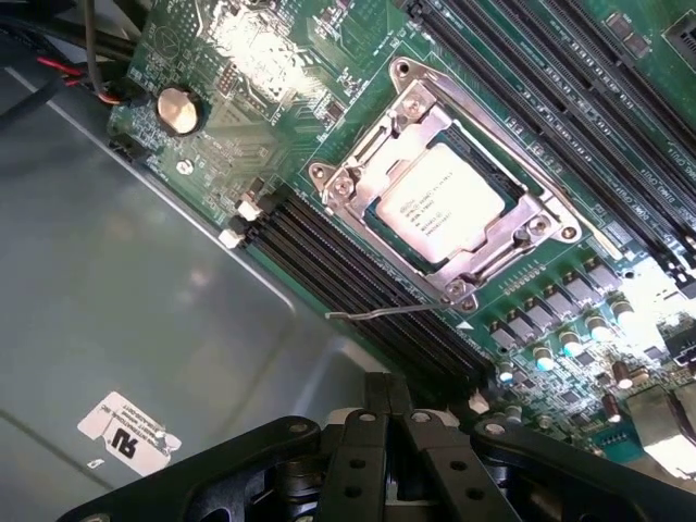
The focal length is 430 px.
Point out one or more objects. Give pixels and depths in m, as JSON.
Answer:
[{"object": "green board", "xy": [272, 120], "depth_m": 0.186}, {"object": "cpu cover", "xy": [376, 134], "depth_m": 0.171}]

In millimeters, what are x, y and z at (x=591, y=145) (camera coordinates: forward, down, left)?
(153, -44, -88)

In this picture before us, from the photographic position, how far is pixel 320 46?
166 mm

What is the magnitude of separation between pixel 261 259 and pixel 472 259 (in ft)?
0.350

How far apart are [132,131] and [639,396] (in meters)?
0.279

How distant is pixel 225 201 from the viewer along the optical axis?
21.4 centimetres

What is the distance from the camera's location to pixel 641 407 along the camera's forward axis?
20.0 cm

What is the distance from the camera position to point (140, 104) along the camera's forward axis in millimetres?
195

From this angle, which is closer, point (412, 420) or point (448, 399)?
point (412, 420)

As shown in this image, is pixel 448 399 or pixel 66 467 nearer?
pixel 66 467

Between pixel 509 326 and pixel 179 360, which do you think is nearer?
pixel 179 360

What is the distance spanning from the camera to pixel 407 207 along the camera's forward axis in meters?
0.181

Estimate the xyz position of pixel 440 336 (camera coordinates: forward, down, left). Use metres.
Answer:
(0.217, 0.036, -0.047)

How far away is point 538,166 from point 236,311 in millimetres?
144

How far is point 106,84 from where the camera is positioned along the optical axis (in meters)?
0.183

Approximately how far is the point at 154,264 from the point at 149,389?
5.9 cm

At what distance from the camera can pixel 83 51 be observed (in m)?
0.210

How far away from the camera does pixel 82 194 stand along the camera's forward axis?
0.186 meters
